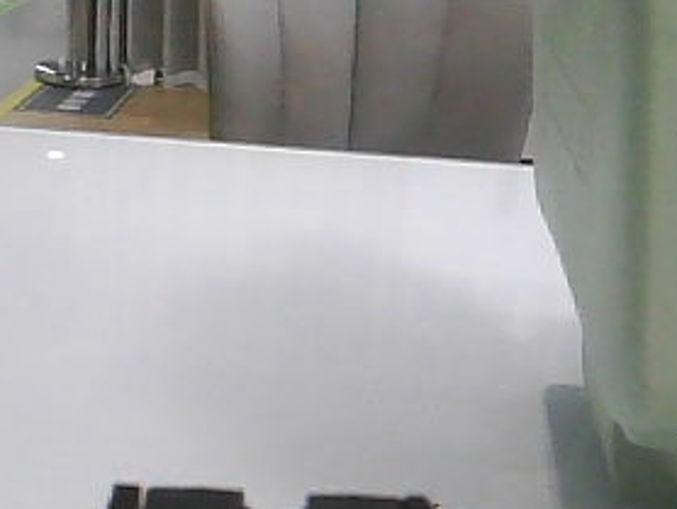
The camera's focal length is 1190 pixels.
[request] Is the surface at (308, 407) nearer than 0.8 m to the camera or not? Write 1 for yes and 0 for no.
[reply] 1
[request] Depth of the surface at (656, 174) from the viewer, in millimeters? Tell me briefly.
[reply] The camera sees the surface at (656, 174) at a depth of 325 mm.
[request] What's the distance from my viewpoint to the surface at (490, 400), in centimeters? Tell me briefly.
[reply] The surface at (490, 400) lies at roughly 55.3 cm from the camera.
